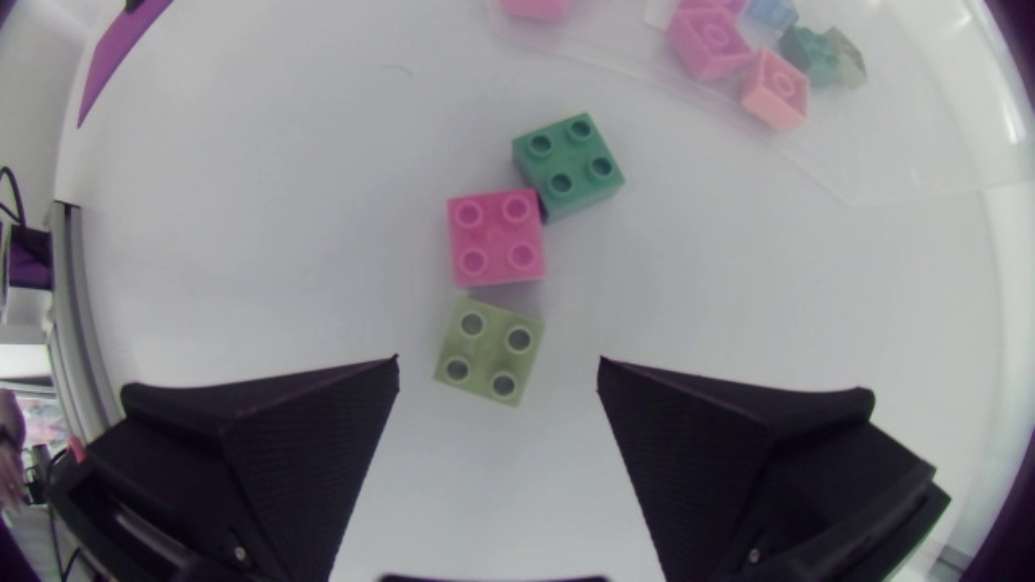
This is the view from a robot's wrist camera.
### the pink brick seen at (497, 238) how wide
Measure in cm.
That'd be about 3.1 centimeters.

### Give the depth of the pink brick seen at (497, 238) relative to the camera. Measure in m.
It's roughly 0.123 meters from the lens.

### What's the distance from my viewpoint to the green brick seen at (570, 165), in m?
About 0.126 meters.

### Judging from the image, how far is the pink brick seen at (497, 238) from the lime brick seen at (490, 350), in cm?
3.7 centimeters or so.

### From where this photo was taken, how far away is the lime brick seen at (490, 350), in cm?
Close to 12.1 centimeters.

